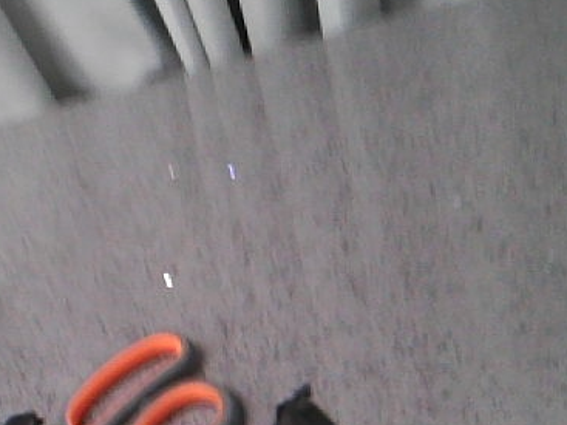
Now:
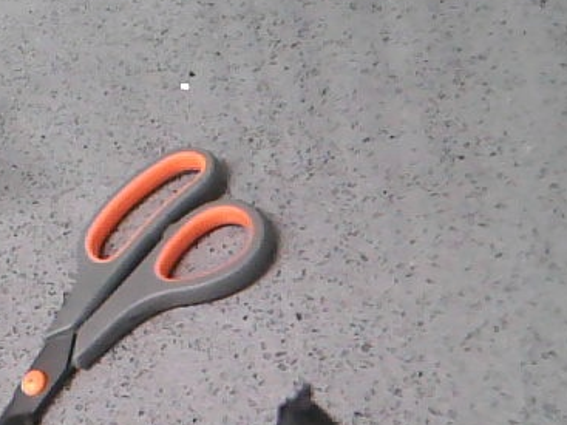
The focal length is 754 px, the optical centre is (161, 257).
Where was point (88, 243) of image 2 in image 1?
[69, 415]
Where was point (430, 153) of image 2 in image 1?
[383, 345]
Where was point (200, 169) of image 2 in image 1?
[175, 349]
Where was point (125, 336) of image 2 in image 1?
out of view
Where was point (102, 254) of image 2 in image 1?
out of view
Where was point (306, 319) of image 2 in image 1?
out of view
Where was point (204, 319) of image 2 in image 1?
out of view
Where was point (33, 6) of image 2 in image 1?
[39, 208]
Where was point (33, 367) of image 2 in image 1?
out of view
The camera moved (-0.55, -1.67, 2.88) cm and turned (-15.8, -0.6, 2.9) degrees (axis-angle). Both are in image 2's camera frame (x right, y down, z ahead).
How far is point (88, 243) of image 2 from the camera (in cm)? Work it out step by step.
In image 1: (69, 415)
Lens distortion: small
With the camera's turn undone = (69, 415) rotated by (15.8, 0.6, -2.9) degrees = (81, 209)
Disparity in y = 209 - 243 = -34 px
Pixels from centre = 209 - 257 = -48 px
Depth = (focal length * move down - pixels from centre * move ahead) / disparity = (754 * (-1.67) - (-48) * 2.88) / (-34) = (-1259.18 - (-138.24)) / (-34) = -1120.94 / (-34) = 33.0 cm
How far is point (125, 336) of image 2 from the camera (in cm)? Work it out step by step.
In image 1: out of view, so can't triangulate
Depth: about 29.7 cm
